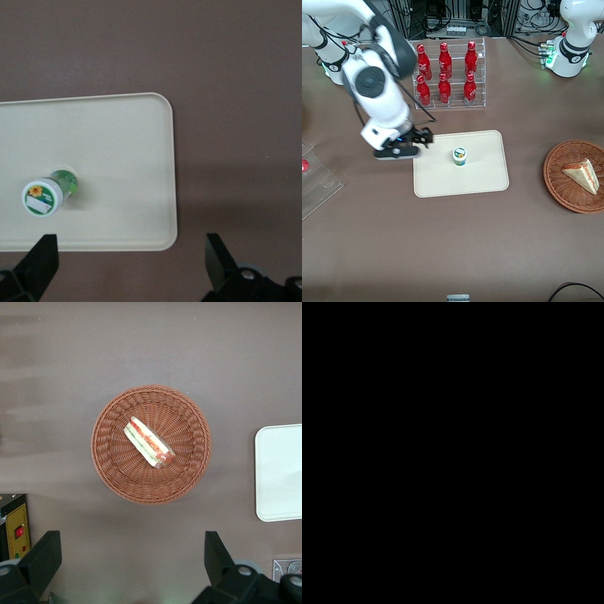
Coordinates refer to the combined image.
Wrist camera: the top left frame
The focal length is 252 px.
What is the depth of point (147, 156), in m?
0.420
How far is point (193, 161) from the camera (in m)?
0.417
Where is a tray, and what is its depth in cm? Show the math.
Position in the image: (120, 142)
Opposite edges: (60, 98), (66, 251)
Apparent size = √((66 − 60)² + (251 − 98)²) = 153 px
Physical size ≈ 27.3 cm
Distance from the camera = focal length × physical size / apparent size = 252 × 27.3 / 153 = 45.0 cm
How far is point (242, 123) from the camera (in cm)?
40.2
